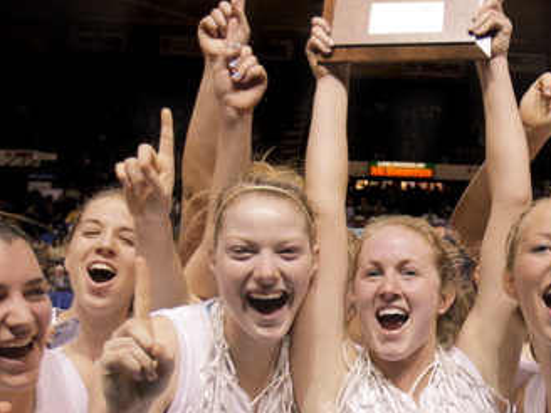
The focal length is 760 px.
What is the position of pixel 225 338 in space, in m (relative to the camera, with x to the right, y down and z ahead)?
(-0.13, 0.37, 2.13)

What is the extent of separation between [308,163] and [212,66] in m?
0.46

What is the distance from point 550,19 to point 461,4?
14808mm

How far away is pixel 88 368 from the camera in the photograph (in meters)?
2.15

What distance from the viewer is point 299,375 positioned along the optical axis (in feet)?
6.78

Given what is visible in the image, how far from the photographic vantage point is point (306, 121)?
17723 mm

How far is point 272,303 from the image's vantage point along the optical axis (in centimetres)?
198

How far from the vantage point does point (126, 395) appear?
1.53m

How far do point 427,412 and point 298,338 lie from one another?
1.35 ft

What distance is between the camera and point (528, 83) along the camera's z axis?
51.7 ft

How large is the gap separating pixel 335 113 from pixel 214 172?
1.72ft

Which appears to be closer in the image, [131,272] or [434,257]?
[434,257]

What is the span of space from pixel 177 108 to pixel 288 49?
2789mm

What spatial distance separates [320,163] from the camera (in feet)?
7.70

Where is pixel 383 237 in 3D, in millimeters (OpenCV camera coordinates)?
(306, 87, 2116)

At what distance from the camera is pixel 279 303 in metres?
1.99

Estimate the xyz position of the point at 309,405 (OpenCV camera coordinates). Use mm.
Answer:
(92, 535, 2015)

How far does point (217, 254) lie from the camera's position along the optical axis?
2066 mm

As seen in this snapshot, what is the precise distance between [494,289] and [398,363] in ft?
1.16

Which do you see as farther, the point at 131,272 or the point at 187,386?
the point at 131,272
